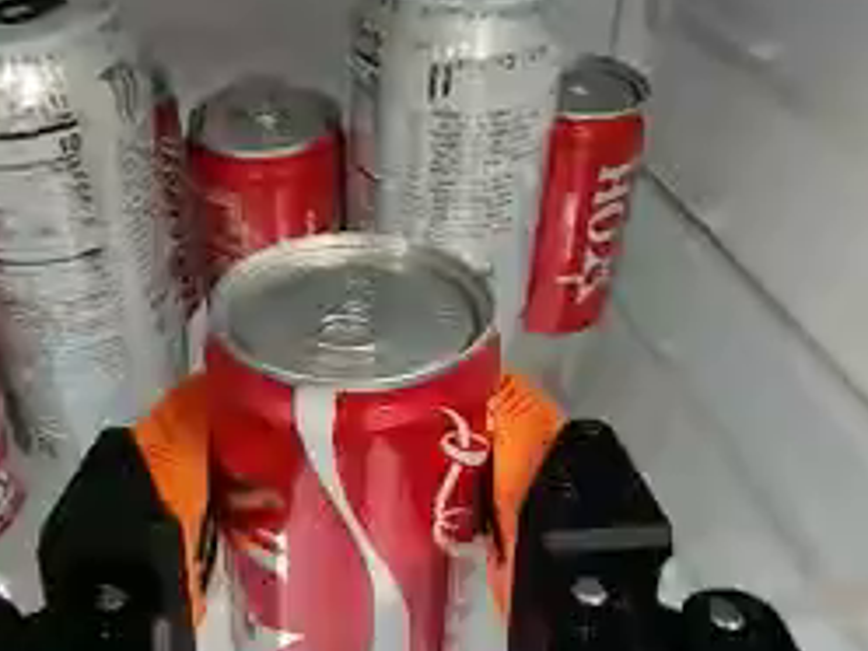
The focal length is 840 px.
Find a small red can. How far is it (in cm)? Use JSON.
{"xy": [593, 152], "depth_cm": 29.0}
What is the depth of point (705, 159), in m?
0.391
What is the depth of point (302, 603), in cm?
14.7
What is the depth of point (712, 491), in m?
0.383
